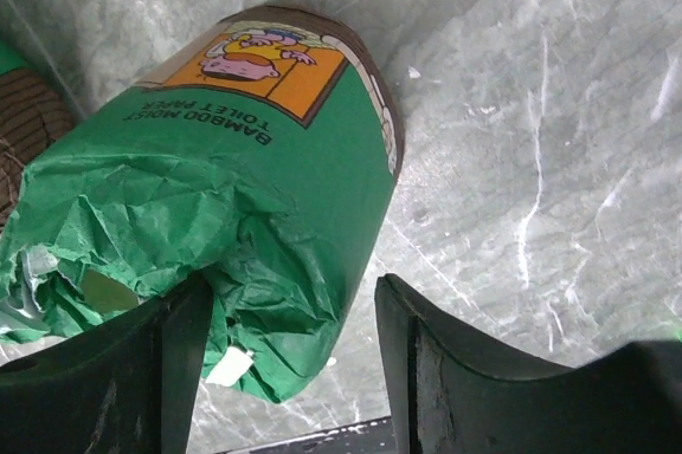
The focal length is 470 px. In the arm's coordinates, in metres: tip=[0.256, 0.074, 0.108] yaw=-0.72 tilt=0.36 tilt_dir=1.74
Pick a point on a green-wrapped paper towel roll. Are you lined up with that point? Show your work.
Green-wrapped paper towel roll: pixel (244, 167)
Spot straight below the gripper: (302, 278)
Error right in the image ≈ -0.014 m
Error up in the image ≈ 0.043 m
Image right, in the arm's axes = (cos(yaw), sin(yaw)) = (cos(-0.72), sin(-0.72)) = (0.752, -0.659)
Image up, in the arm's axes = (-sin(yaw), cos(yaw)) = (0.659, 0.752)
Move = error right × image right + error up × image up = -0.014 × (0.752, -0.659) + 0.043 × (0.659, 0.752) = (0.018, 0.042) m
Target = tip + move = (0.256, 0.074) + (0.018, 0.042) = (0.274, 0.116) m
Distance to move = √(0.018² + 0.042²) = 0.046 m
Lined up (within 0.02 m)? 0.046 ≥ 0.02, so no
